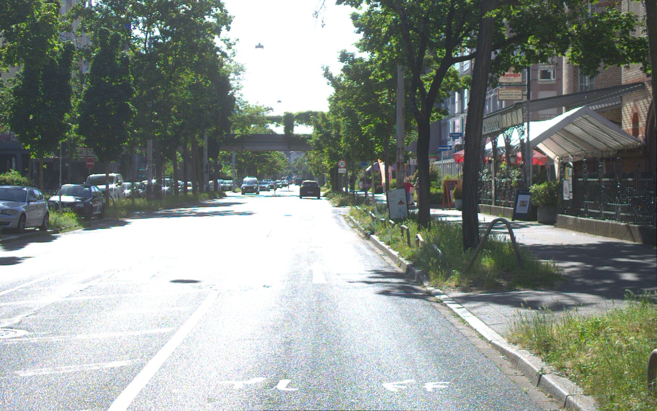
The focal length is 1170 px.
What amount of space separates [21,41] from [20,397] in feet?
80.0

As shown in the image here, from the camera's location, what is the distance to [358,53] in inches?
1621

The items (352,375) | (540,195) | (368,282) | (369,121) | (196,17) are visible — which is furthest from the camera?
(196,17)

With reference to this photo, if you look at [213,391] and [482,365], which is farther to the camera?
[482,365]

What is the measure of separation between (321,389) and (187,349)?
2.42 meters

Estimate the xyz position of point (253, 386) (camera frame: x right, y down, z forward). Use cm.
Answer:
(-55, 138, 879)

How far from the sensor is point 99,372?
939 centimetres

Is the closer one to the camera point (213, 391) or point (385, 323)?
point (213, 391)

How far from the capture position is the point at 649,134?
38.7m

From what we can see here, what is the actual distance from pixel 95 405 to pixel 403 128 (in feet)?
114

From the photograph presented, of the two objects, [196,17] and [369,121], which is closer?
[369,121]

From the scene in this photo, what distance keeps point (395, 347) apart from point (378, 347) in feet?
0.52

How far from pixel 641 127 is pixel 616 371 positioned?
32.0 metres

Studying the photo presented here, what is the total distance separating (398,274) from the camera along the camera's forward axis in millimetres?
20578

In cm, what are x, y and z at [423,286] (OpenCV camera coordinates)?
(150, 131, 1805)

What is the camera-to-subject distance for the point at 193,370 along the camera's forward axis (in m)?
9.56

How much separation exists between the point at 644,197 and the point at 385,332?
13.8 meters

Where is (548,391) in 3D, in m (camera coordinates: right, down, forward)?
(1.68, 1.42, 8.83)

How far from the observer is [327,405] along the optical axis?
8204 millimetres

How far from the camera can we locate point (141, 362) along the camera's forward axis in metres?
9.97

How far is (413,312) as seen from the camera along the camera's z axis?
46.8ft

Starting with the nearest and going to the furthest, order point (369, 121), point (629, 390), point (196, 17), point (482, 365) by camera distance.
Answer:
point (629, 390), point (482, 365), point (369, 121), point (196, 17)

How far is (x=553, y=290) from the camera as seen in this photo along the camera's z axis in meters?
16.4
